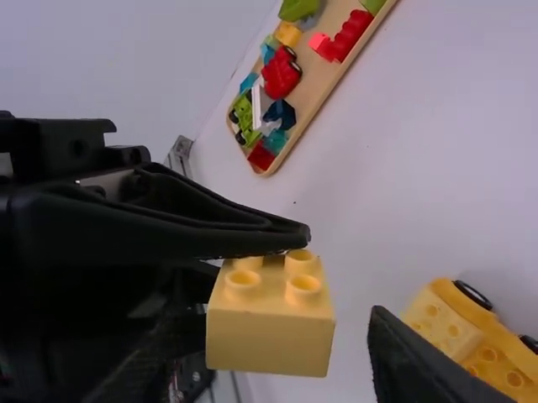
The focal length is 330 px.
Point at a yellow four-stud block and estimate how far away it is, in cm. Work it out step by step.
Position in the image: (269, 342)
Endpoints: (208, 306), (333, 314)
Apparent size = sqrt((333 - 208)**2 + (314 - 306)**2) = 125 px
Real size ~ 3.2 cm
Depth = focal length * real size / apparent size = 330 * 3.2 / 125 = 8.4 cm
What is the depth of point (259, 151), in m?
0.49
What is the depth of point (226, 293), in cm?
8.6
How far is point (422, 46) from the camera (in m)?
0.34
